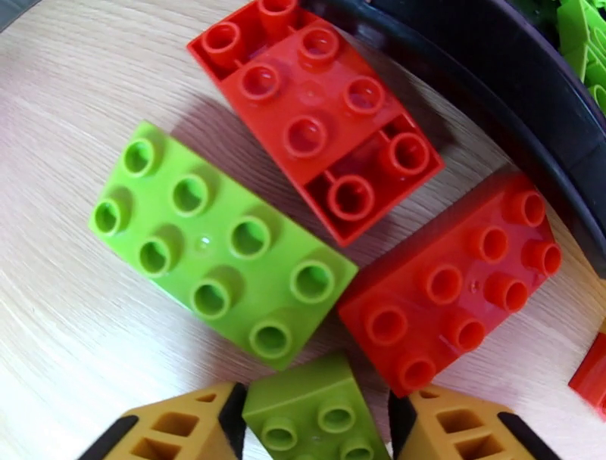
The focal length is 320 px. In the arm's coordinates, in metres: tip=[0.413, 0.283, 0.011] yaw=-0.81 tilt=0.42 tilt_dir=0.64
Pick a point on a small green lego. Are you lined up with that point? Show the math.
Small green lego: at (304, 393)
Where the gripper would land: (319, 396)
Gap right in the picture ≈ -0.006 m
Gap up in the picture ≈ 0.011 m
Picture right, in the arm's axes = (cos(yaw), sin(yaw)) = (cos(-0.81), sin(-0.81)) = (0.689, -0.724)
Picture up, in the arm's axes = (-sin(yaw), cos(yaw)) = (0.724, 0.689)
Move = gap right × picture right + gap up × picture up = -0.006 × (0.689, -0.724) + 0.011 × (0.724, 0.689) = (0.004, 0.012) m
Target = tip + move = (0.413, 0.283) + (0.004, 0.012) = (0.417, 0.295) m
Distance to move = √(0.004² + 0.012²) = 0.013 m
Lined up (within 0.02 m)? 0.013 < 0.02, so yes
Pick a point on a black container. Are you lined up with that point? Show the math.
Black container: at (484, 83)
Where the gripper would land: (319, 396)
Gap right in the picture ≈ 0.032 m
Gap up in the picture ≈ 0.083 m
Picture right, in the arm's axes = (cos(yaw), sin(yaw)) = (cos(-0.81), sin(-0.81)) = (0.689, -0.724)
Picture up, in the arm's axes = (-sin(yaw), cos(yaw)) = (0.724, 0.689)
Move = gap right × picture right + gap up × picture up = 0.032 × (0.689, -0.724) + 0.083 × (0.724, 0.689) = (0.082, 0.034) m
Target = tip + move = (0.413, 0.283) + (0.082, 0.034) = (0.495, 0.317) m
Distance to move = √(0.082² + 0.034²) = 0.089 m
Lined up (within 0.02 m)? 0.089 ≥ 0.02, so no
